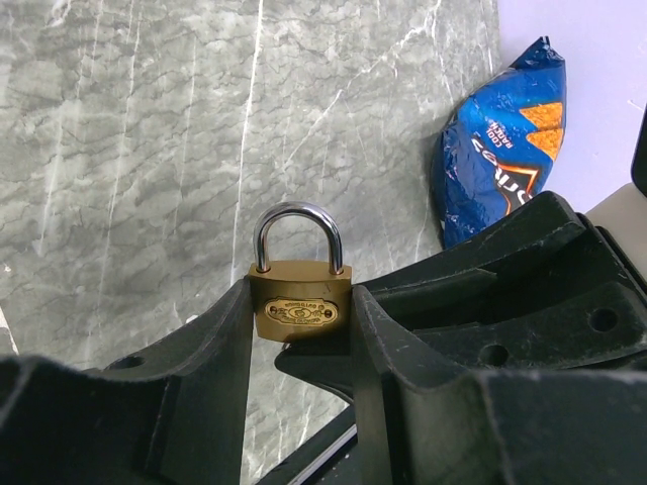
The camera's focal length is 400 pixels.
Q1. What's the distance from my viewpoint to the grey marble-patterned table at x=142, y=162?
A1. About 21.9 cm.

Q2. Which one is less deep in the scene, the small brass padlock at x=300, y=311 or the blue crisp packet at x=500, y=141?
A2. The small brass padlock.

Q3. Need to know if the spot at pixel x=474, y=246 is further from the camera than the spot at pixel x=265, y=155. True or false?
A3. False.

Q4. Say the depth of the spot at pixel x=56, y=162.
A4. About 19.1 cm.

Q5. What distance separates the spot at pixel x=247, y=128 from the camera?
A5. About 26.5 cm.

